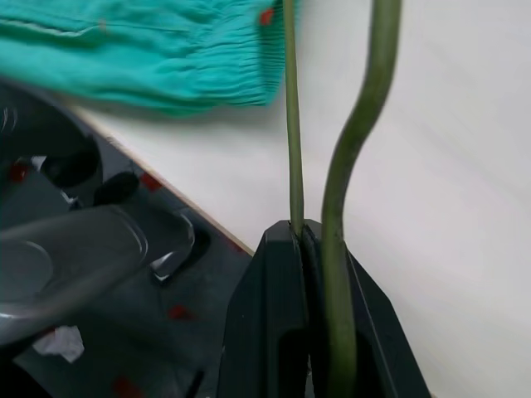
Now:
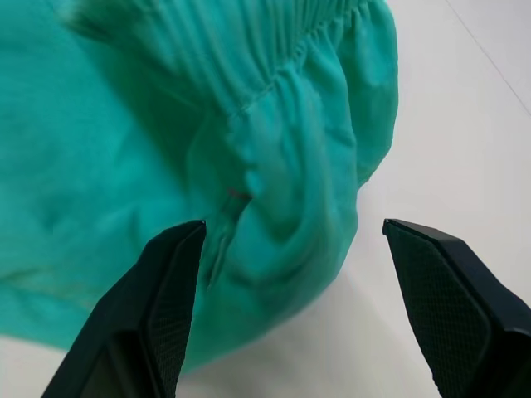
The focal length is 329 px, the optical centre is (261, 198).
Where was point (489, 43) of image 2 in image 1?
out of view
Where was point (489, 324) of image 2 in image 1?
on the gripper
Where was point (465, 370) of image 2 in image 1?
on the gripper
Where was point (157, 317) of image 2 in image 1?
on the gripper
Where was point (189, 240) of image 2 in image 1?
on the gripper
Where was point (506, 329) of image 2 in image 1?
on the gripper
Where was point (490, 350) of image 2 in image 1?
on the gripper
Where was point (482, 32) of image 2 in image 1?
out of view
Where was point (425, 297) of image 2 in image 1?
on the gripper
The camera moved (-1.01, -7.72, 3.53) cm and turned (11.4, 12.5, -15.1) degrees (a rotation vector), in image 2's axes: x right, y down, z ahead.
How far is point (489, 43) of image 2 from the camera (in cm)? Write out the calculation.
In image 1: out of view, so can't triangulate
Estimated depth: about 31.2 cm
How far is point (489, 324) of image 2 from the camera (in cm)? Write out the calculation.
In image 1: it moves with the camera, so can't triangulate
Estimated depth: about 5.9 cm
